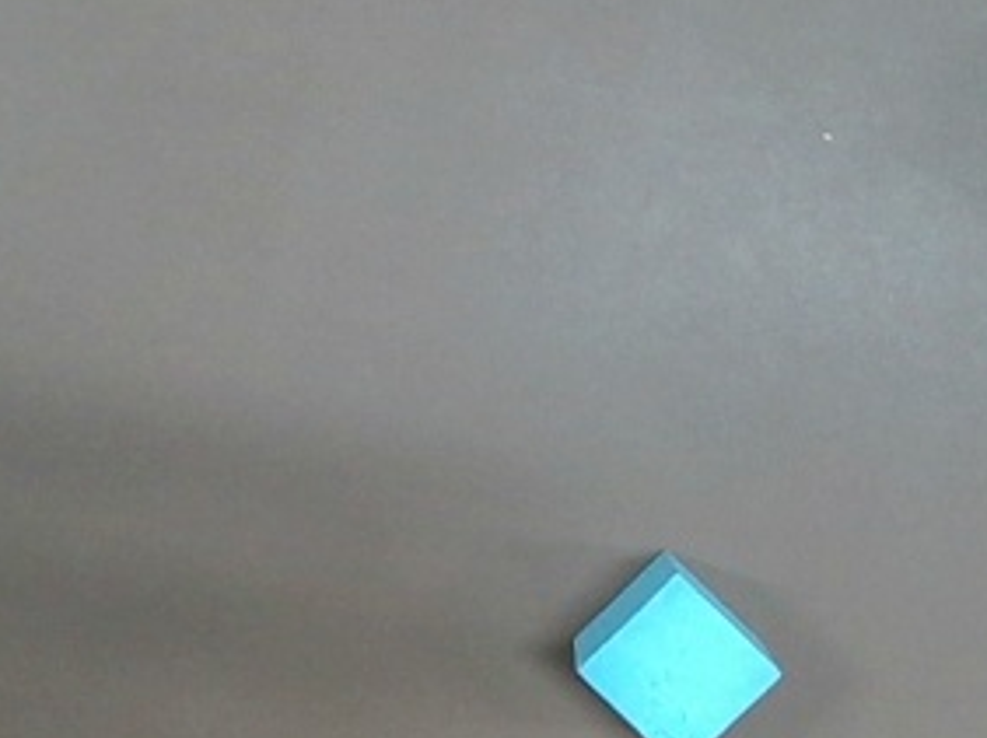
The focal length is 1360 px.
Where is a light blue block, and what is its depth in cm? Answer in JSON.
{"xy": [663, 655], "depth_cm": 55.4}
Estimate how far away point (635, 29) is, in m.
0.587
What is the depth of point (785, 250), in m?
0.594
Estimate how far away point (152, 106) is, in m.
0.592
